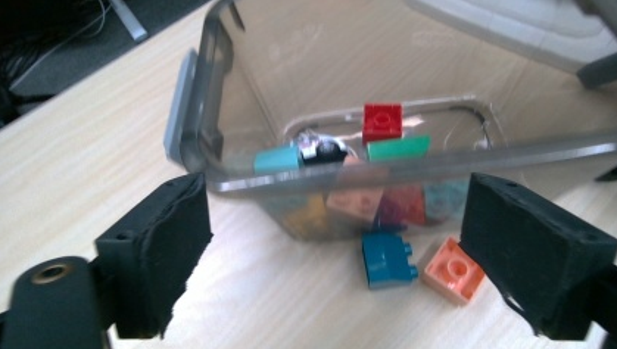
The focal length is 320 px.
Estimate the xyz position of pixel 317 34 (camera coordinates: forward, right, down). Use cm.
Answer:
(29.0, 0.8, -12.7)

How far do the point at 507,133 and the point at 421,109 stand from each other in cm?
7.5

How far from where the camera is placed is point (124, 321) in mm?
66

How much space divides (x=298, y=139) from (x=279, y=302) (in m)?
0.147

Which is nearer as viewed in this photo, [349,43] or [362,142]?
[362,142]

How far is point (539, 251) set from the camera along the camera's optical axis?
6.8 cm

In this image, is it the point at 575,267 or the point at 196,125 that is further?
the point at 196,125

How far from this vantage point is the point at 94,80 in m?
0.407

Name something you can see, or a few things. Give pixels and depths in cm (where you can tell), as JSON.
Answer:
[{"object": "red brick", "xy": [382, 121], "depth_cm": 27.3}, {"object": "opaque grey handle", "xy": [180, 108]}, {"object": "orange brick", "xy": [452, 268], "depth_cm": 21.2}]

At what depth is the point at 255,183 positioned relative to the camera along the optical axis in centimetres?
13.7

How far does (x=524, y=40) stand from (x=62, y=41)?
207.9 cm

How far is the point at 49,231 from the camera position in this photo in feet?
0.980

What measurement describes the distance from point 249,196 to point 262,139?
126 millimetres

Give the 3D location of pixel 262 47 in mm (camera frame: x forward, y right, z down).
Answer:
(248, -36, -99)

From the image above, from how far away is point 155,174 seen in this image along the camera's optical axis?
31.2 cm

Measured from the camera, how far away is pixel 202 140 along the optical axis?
15.7 centimetres

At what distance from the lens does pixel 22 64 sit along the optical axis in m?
1.602

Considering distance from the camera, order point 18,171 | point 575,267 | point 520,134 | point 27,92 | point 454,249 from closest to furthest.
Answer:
point 575,267
point 454,249
point 520,134
point 18,171
point 27,92
